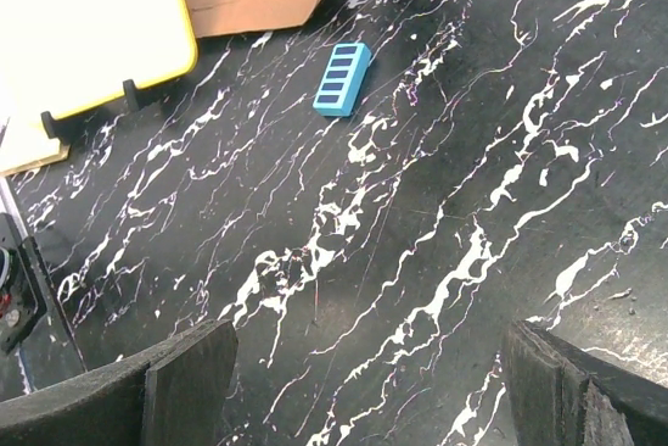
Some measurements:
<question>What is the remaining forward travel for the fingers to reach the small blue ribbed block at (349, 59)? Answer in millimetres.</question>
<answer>Close to 289 mm.</answer>
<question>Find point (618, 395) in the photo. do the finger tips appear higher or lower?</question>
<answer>In the photo, the finger tips appear higher than point (618, 395).</answer>
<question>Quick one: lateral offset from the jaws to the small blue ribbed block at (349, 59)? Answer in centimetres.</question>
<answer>Just about 1.9 cm to the left.</answer>
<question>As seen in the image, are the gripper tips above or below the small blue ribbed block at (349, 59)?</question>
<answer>In the image, the gripper tips are below the small blue ribbed block at (349, 59).</answer>
